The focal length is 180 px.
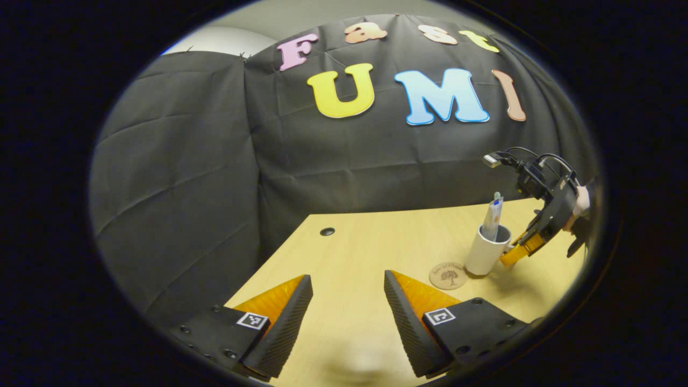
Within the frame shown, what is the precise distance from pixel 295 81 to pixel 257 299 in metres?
1.139

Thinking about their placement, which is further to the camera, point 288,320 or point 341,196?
point 341,196

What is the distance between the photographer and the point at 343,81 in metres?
0.719

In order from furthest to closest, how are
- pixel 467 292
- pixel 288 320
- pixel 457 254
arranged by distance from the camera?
pixel 457 254 > pixel 467 292 > pixel 288 320

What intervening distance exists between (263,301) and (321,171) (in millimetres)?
824

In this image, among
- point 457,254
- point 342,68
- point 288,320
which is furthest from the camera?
point 342,68

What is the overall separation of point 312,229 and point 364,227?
21.7 centimetres

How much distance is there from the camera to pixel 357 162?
0.811 metres

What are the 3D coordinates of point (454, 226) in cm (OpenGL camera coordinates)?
(41.4, -12.0, -53.3)

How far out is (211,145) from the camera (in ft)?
2.158

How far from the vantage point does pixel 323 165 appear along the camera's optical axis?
2.839 feet

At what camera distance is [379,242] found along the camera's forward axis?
1.788 ft

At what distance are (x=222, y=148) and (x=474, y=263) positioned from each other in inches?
45.67

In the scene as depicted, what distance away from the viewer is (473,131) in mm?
589

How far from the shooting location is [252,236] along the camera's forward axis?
91.2 cm

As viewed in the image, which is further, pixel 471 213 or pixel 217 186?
pixel 217 186

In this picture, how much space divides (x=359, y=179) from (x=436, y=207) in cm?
40.7

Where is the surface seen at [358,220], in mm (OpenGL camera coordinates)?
(64, -109, -722)

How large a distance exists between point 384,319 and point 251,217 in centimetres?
93.1

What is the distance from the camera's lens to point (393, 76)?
2.102 ft

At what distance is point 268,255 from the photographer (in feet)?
3.365

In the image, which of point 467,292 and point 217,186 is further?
point 217,186

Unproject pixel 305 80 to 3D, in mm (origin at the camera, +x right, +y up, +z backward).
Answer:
(-220, 778, -769)
